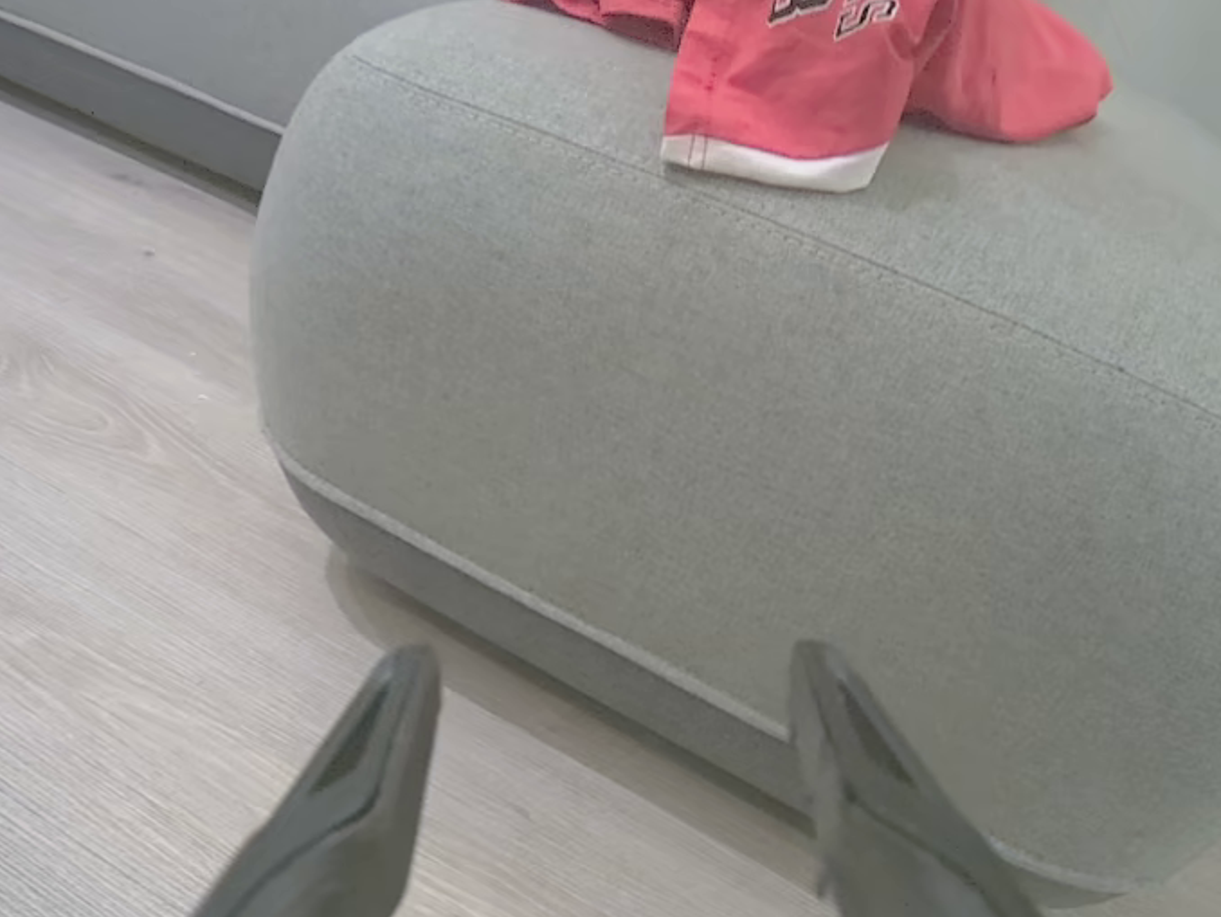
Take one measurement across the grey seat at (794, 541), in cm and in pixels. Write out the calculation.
Real size ≈ 33.5 cm
Opposite edges: (714, 769), (937, 135)
Apparent size = √((937 - 714)² + (769 - 135)²) = 672 px
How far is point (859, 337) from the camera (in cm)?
35.5
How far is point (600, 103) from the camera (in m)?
0.406
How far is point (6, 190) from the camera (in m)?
0.976
